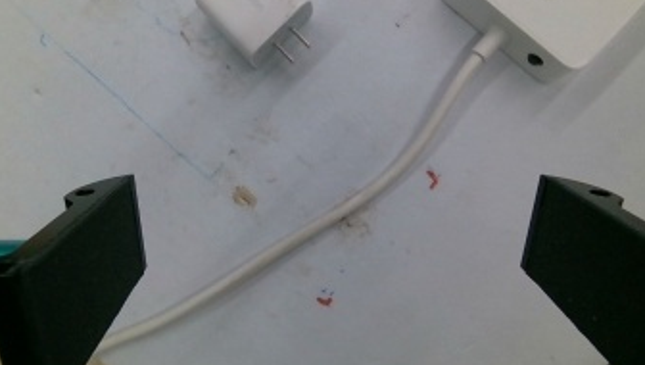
### is the spot at pixel <73, 72> nearer to camera compared to the spot at pixel <567, 62>
No

### What's the camera's distance to the spot at pixel <283, 14>? Answer in a sentence.
The distance from the camera to the spot at pixel <283, 14> is 226 mm.

### How far would I have to move to get from the spot at pixel <283, 14> to the spot at pixel <344, 127> in a straight line? Answer in a sentence.
The 3D distance between the spot at pixel <283, 14> and the spot at pixel <344, 127> comes to 72 mm.

### At what distance from the camera does the spot at pixel <344, 127> appear? Answer in a sentence.
From the look of it, the spot at pixel <344, 127> is 250 mm from the camera.

### camera to the spot at pixel <475, 162> distance pls
Answer in a sentence.
From the lens, the spot at pixel <475, 162> is about 248 mm away.

### 500 mm — is the spot at pixel <419, 2> closer than that to the camera?
Yes

### What is the depth value of the spot at pixel <532, 47>? Answer in a sentence.
From where the picture was taken, the spot at pixel <532, 47> is about 224 mm away.

### need distance the spot at pixel <475, 162> to the spot at pixel <419, 2>
Answer in a sentence.
A string stretched from the spot at pixel <475, 162> to the spot at pixel <419, 2> would measure 99 mm.

